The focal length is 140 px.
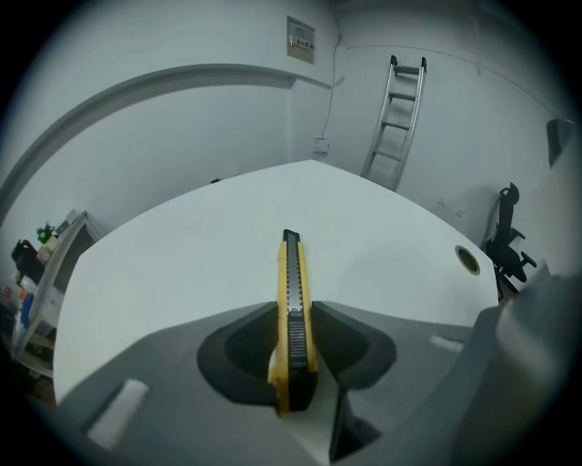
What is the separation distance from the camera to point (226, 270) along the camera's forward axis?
0.468 feet

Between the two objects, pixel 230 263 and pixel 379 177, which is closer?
pixel 230 263

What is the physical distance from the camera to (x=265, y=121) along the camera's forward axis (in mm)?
1253

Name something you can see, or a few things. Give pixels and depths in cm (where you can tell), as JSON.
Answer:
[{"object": "flat white table", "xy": [183, 264], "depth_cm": 14.7}, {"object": "plain wall", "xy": [183, 37]}, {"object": "slim plastic utility knife", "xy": [291, 273]}, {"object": "ladder", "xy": [398, 118]}]

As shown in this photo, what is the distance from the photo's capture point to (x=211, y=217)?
0.701 ft

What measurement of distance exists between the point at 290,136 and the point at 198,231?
1.844m

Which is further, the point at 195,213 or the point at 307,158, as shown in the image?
the point at 307,158

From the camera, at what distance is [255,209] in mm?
227

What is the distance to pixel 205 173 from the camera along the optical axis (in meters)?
1.151

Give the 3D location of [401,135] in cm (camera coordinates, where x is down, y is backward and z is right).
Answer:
(-115.2, -115.3, 128.3)

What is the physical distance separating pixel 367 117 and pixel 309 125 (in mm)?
766

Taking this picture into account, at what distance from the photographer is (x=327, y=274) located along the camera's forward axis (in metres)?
0.142

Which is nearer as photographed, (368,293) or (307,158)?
(368,293)

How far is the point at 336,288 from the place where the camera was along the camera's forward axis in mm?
130

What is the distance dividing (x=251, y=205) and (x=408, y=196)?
1.904 meters

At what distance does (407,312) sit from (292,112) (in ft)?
6.485

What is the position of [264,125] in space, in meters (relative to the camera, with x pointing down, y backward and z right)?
(-1.187, -1.267, -0.310)

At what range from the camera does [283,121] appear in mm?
1384
